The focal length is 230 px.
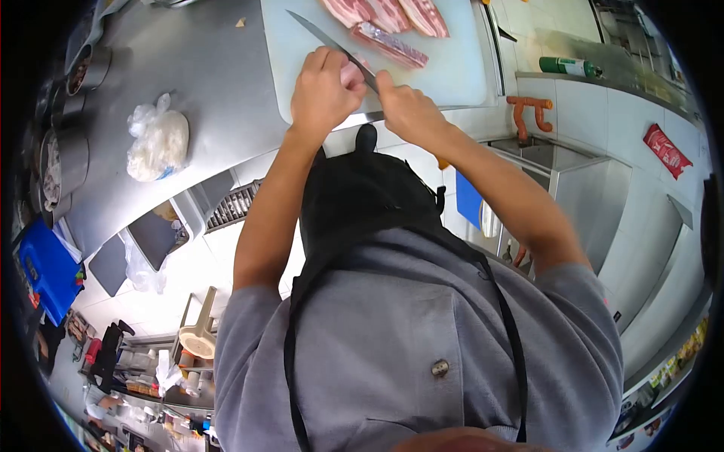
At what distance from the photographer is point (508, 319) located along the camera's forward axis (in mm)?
143

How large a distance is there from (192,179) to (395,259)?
0.401 m

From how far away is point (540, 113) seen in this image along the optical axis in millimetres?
1036

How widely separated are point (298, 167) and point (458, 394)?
0.285m

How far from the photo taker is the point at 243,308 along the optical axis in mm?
223

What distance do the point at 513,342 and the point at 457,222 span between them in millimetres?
1608

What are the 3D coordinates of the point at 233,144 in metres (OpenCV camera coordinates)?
(-0.236, -0.154, 0.339)

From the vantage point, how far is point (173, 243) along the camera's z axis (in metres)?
0.642

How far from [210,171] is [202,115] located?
0.111 metres

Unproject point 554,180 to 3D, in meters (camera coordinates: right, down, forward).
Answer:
(0.694, -0.190, 0.631)

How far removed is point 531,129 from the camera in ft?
3.857

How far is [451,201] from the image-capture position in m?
1.544

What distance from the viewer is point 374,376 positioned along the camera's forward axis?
141 millimetres

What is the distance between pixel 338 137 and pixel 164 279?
1085mm

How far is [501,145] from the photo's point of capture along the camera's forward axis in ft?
4.390

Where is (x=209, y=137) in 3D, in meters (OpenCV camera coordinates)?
(-0.287, -0.173, 0.325)

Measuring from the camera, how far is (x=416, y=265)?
0.217 meters
